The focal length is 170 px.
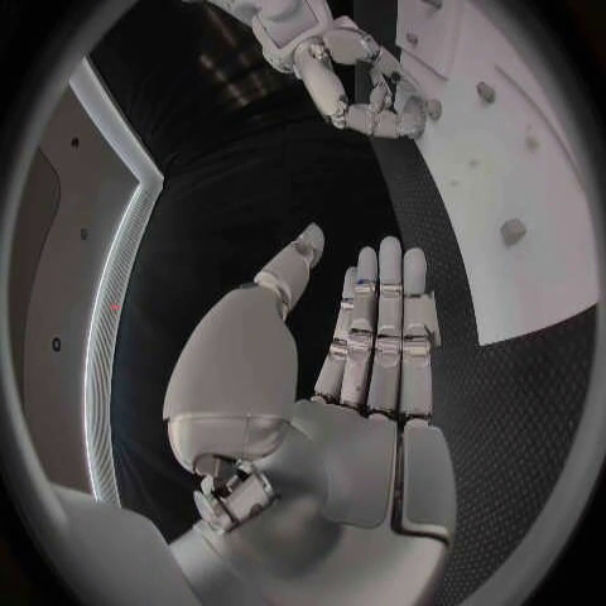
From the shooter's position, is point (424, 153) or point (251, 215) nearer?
point (424, 153)

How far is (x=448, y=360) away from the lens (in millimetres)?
202

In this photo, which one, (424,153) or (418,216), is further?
(418,216)

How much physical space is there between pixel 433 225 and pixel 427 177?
6.7 cm

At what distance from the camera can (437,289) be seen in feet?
0.770

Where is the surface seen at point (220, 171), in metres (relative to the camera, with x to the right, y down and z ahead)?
(-0.642, -0.797, 1.055)

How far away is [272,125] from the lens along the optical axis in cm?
107.0

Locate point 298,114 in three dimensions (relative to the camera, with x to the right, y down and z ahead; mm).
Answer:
(-55, -1199, 1046)

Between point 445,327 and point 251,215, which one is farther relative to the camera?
point 251,215

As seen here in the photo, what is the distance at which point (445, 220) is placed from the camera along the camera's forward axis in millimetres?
191

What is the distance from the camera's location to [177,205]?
106.5 centimetres

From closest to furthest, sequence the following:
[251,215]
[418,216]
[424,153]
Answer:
[424,153] → [418,216] → [251,215]

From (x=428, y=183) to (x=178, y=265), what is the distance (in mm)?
1180

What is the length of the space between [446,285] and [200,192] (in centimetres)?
144.1

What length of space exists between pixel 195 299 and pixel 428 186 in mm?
965

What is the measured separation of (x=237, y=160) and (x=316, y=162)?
0.626 meters

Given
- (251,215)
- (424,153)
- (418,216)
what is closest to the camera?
(424,153)

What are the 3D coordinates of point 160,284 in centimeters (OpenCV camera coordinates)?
(-92.5, -9.5, 86.6)

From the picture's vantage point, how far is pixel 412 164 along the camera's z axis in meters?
0.254

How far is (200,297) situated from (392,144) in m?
0.918

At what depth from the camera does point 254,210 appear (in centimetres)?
85.6

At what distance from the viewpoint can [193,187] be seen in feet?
3.526

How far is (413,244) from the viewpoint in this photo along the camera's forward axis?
0.308 metres
